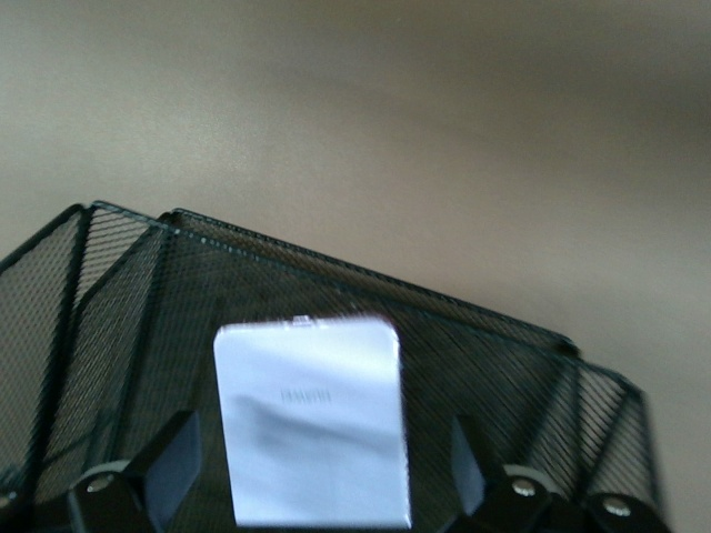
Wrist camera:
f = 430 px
* **depth at the pale lavender phone @ (x=312, y=434):** 169 millimeters
* **farther from viewpoint pixel (x=468, y=129) vs pixel (x=287, y=335):** pixel (x=468, y=129)
* **pixel (x=517, y=31) range from camera:** 229 millimeters
